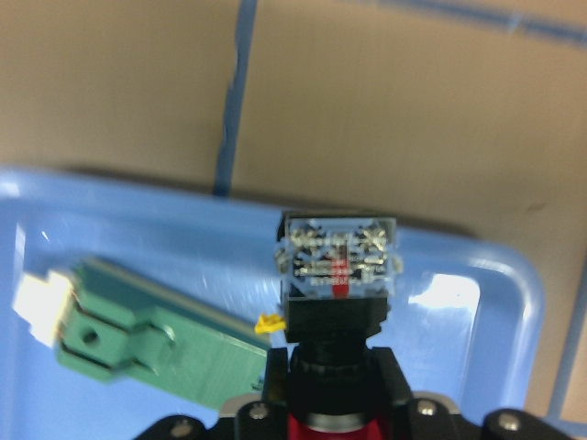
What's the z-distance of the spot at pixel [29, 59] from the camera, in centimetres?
Estimated at 24.2 cm.

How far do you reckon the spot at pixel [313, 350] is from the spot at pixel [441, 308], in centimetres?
Close to 16.0 cm.

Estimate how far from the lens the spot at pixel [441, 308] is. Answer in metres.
It's about 0.264 m away.

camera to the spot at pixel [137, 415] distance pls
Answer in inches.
Maybe 10.4 in.

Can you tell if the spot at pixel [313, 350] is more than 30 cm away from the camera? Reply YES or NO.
NO

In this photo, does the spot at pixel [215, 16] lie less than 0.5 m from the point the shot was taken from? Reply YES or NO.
YES

